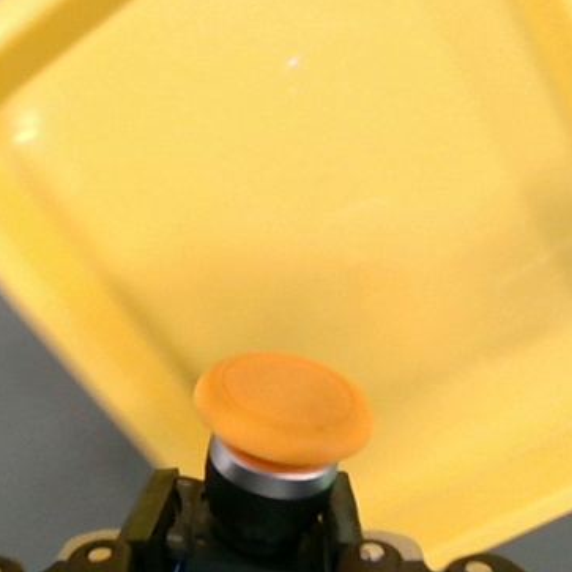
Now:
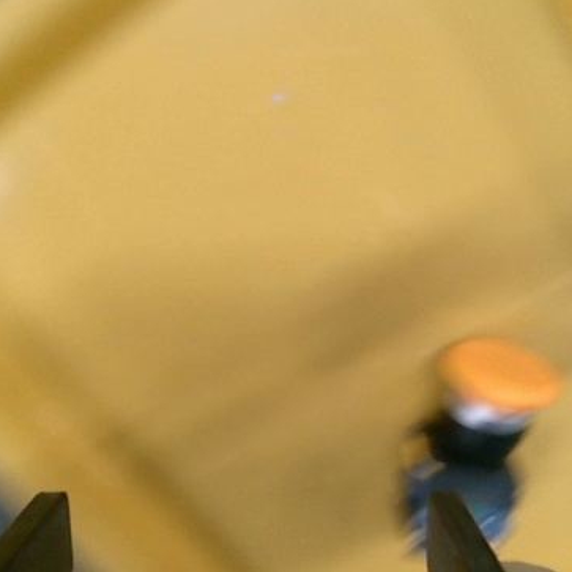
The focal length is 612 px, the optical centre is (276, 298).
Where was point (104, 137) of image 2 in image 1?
[146, 68]
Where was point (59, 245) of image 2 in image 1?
[106, 155]
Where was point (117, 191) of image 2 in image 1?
[154, 112]
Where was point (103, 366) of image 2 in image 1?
[136, 257]
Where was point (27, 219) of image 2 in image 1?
[81, 133]
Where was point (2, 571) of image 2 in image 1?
on the gripper
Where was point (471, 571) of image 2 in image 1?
on the gripper
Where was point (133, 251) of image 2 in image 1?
[164, 162]
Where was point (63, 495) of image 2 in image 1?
on the gripper
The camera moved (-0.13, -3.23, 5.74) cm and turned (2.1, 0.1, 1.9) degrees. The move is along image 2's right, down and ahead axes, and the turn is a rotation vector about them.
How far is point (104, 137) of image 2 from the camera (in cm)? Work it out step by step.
Match in image 1: (146, 68)
Lens distortion: small
With the camera's turn undone = (146, 68) rotated by (-2.1, -0.1, -1.9) degrees = (139, 98)
Parallax in y = 98 - 137 = -39 px
Pixels from centre = 98 - 298 = -200 px
Depth = (focal length * move down - pixels from centre * move ahead) / parallax = (612 * (-3.23) - (-200) * 5.74) / (-39) = (-1976.76 - (-1148)) / (-39) = -828.76 / (-39) = 21.3 cm
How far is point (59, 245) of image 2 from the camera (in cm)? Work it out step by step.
Match in image 1: (106, 155)
Lens distortion: small
With the camera's turn undone = (106, 155) rotated by (-2.1, -0.1, -1.9) degrees = (102, 184)
Parallax in y = 184 - 245 = -61 px
Pixels from centre = 184 - 298 = -114 px
Depth = (focal length * move down - pixels from centre * move ahead) / parallax = (612 * (-3.23) - (-114) * 5.74) / (-61) = (-1976.76 - (-654.36)) / (-61) = -1322.4 / (-61) = 21.7 cm
